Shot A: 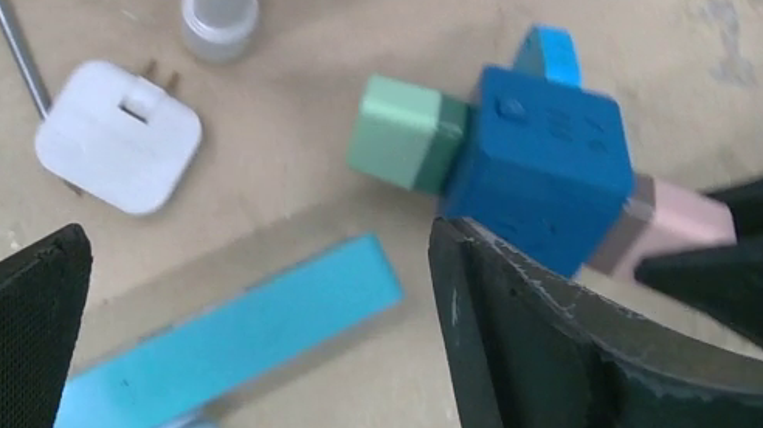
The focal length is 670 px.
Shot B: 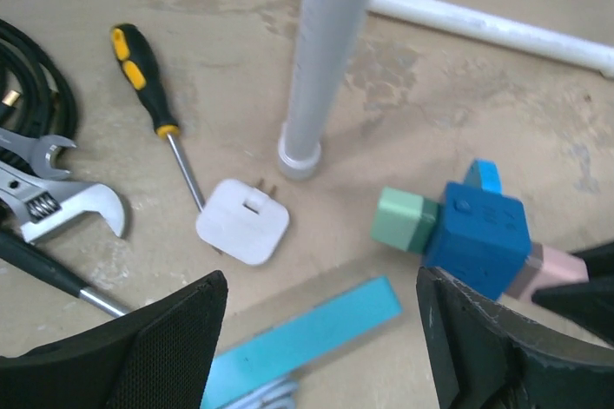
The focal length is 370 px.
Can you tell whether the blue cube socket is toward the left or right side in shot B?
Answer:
Right.
